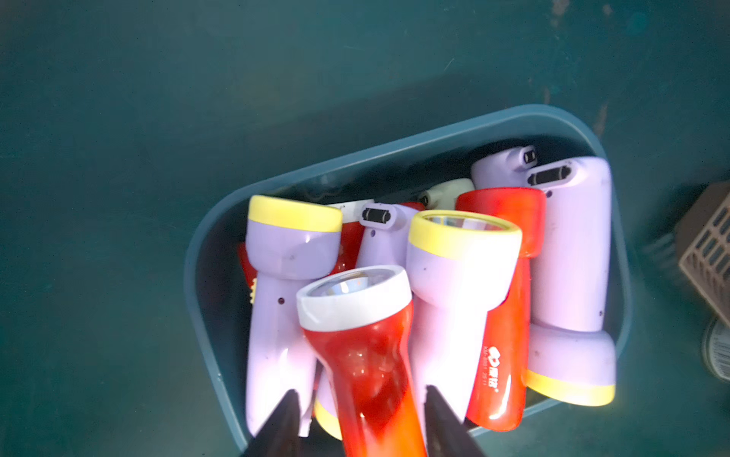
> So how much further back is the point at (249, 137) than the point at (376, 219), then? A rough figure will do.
2 inches
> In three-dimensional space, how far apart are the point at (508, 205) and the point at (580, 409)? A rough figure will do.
9 inches
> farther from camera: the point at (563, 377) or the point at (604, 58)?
the point at (604, 58)
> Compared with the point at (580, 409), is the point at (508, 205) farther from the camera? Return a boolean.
false
